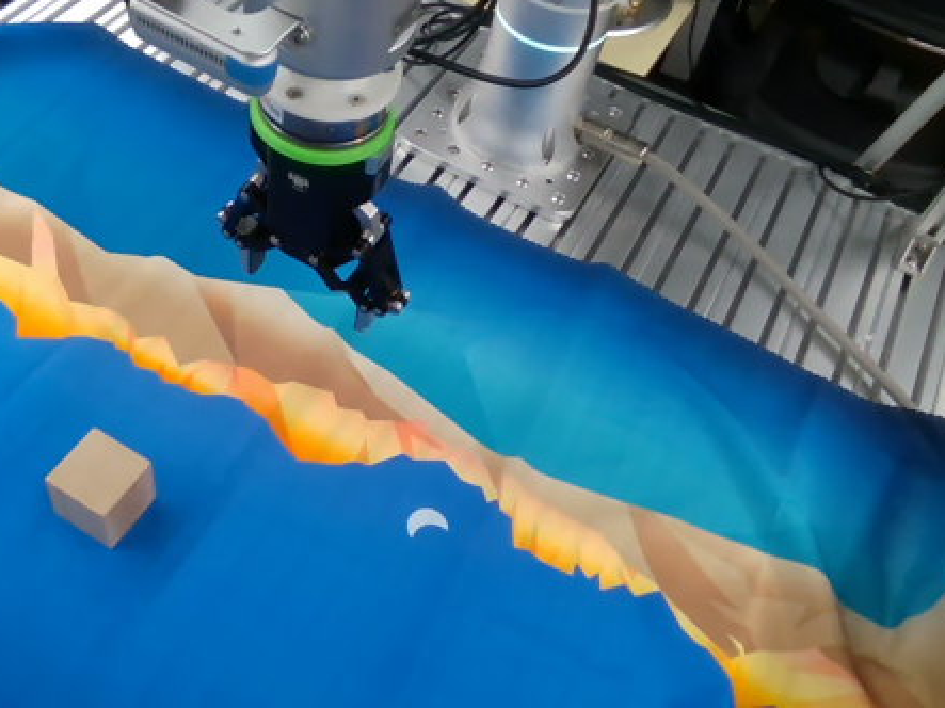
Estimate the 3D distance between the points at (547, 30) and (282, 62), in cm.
56.1
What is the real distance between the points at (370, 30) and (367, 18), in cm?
0.9
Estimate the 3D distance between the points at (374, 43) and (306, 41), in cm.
3.6
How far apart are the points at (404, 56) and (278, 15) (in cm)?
7.6
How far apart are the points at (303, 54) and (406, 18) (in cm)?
5.7
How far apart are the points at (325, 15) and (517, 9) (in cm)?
57.8
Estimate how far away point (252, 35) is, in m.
0.525
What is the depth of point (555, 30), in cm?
100.1
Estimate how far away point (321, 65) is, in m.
0.511
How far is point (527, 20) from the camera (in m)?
1.006
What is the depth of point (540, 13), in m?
0.992
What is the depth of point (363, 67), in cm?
51.6
